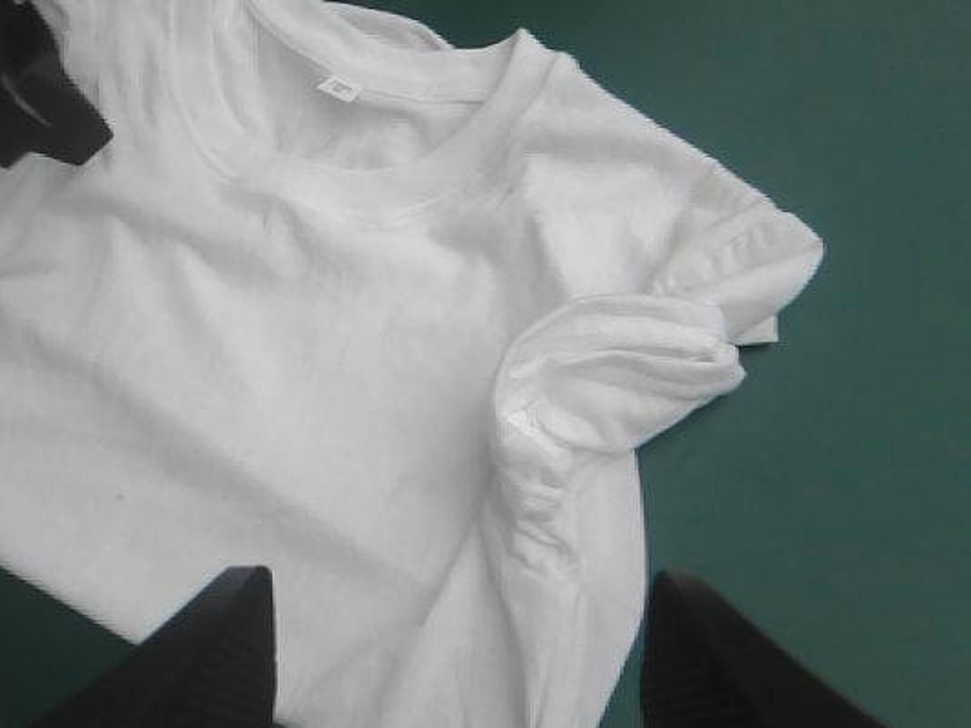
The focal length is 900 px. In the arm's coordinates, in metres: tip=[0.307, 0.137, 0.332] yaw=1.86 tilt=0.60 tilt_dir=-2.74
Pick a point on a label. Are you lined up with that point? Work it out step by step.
Label: pixel (339, 85)
Spot straight below the gripper: (491, 623)
Error right in the picture ~ -0.071 m
Error up in the picture ~ 0.234 m
Picture right, in the arm's axes = (cos(yaw), sin(yaw)) = (cos(1.86), sin(1.86)) = (-0.285, 0.958)
Picture up, in the arm's axes = (-sin(yaw), cos(yaw)) = (-0.958, -0.285)
Move = error right * picture right + error up * picture up = -0.071 * (-0.285, 0.958) + 0.234 * (-0.958, -0.285) = (-0.204, -0.135) m
Goal = tip + move = (0.307, 0.137) + (-0.204, -0.135) = (0.103, 0.002) m
Length of the move = sqrt((-0.204)**2 + (-0.135)**2) = 0.245 m
Lined up (within 0.02 m)? 0.245 >= 0.02, so no
